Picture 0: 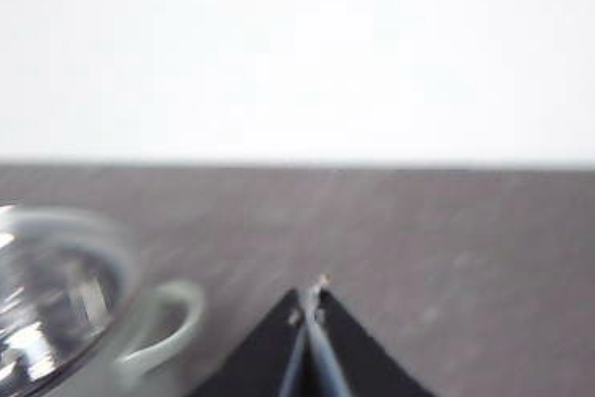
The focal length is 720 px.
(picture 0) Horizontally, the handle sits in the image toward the left.
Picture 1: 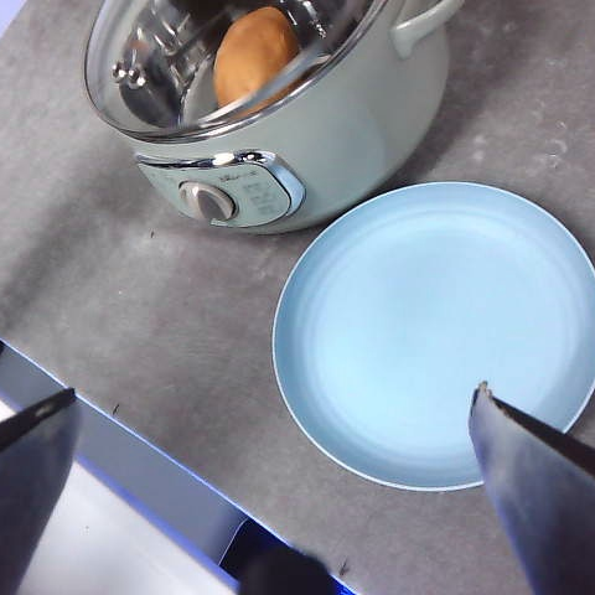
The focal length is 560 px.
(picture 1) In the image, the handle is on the right.
